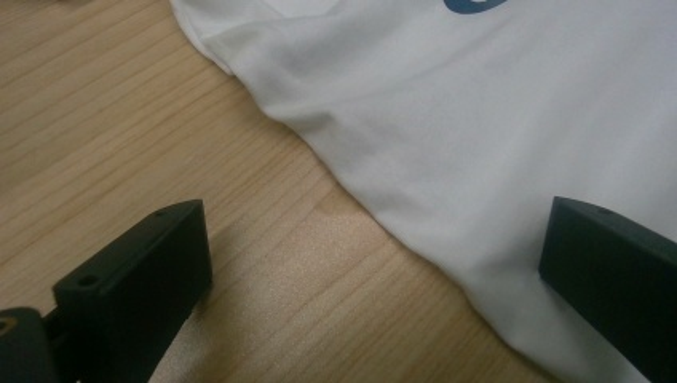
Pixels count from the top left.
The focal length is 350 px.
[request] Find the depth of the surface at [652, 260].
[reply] 5.9 centimetres
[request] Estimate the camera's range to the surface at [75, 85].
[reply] 12.5 centimetres
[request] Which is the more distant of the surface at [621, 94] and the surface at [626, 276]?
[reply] The surface at [621, 94]
